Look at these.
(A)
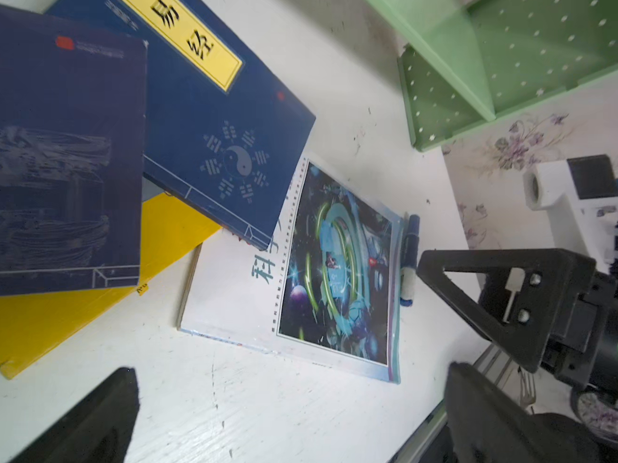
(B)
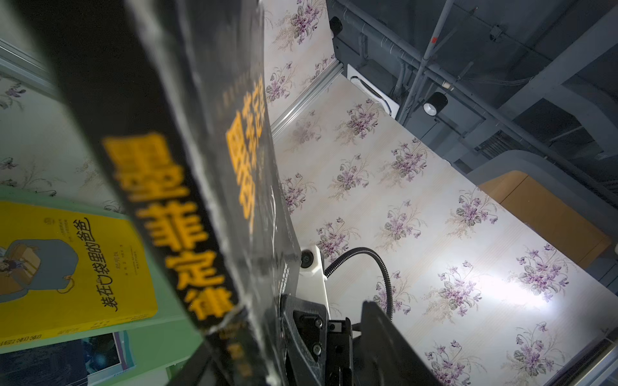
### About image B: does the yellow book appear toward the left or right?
Left.

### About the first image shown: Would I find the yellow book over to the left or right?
Left.

